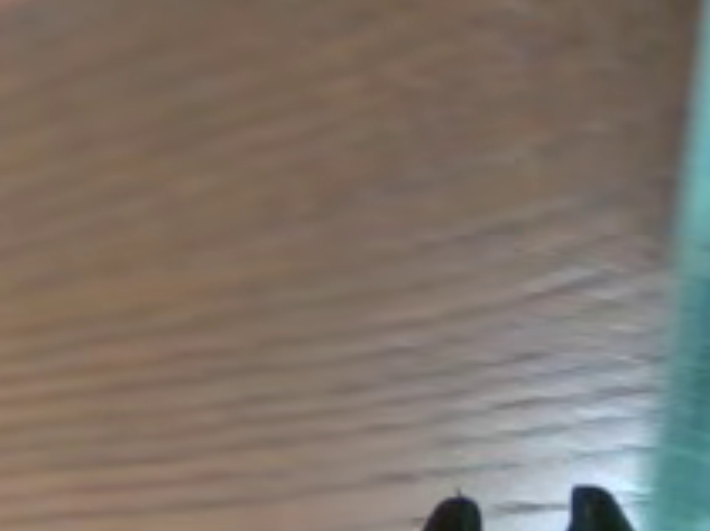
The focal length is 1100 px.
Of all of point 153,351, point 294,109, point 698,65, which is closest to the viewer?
point 698,65

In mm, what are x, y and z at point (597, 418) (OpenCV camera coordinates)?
(30, 19, 133)

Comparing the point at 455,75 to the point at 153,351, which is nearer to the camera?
the point at 455,75

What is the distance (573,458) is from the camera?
0.445ft

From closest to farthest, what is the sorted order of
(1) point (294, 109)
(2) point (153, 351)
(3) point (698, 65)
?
(3) point (698, 65)
(1) point (294, 109)
(2) point (153, 351)

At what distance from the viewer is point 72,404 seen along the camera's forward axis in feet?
0.592

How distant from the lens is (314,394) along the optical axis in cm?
15.5

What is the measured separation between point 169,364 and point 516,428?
0.184 ft

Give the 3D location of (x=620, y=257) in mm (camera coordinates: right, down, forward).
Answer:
(32, -1, 128)

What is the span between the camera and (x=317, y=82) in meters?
0.147

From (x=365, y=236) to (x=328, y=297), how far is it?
0.035ft

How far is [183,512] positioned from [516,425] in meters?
0.059

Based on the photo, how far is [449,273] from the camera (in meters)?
0.141

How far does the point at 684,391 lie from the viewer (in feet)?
0.409

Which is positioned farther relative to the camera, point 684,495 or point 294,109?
point 294,109

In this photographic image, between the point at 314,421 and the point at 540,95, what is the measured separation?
0.057 meters

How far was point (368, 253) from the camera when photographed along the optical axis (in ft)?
0.482

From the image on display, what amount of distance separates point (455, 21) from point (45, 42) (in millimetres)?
70

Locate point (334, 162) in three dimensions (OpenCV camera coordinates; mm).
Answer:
(-2, -14, 148)

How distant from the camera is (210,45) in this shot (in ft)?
0.510

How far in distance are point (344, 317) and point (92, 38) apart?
5.8 centimetres

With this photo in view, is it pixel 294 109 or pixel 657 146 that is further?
pixel 294 109

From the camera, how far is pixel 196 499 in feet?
0.557
